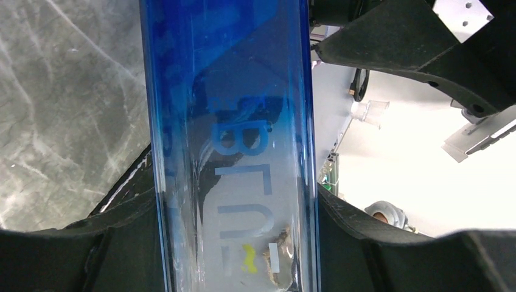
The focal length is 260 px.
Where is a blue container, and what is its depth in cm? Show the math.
Position in the image: (226, 47)
Endpoints: (153, 149), (313, 142)
Size in the image = √((313 - 153)² + (149 - 142)²) = 160 px
True size ≈ 5.6 cm
Depth = focal length × true size / size in the image = 260 × 5.6 / 160 = 9.1 cm
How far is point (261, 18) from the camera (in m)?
0.088
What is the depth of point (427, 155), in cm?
115.4
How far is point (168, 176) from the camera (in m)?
0.092
